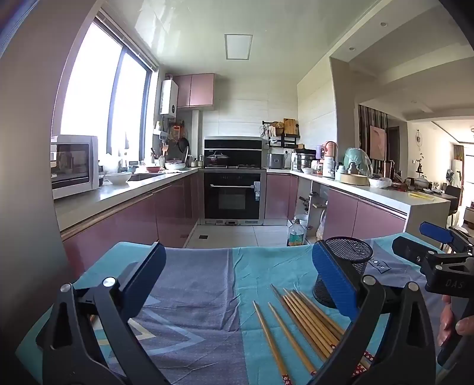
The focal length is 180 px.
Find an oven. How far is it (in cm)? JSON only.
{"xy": [234, 194], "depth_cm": 242.8}
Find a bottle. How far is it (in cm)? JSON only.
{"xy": [296, 230], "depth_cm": 178.3}
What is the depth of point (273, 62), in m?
1.97
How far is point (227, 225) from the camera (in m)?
2.50
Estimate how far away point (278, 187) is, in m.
2.40
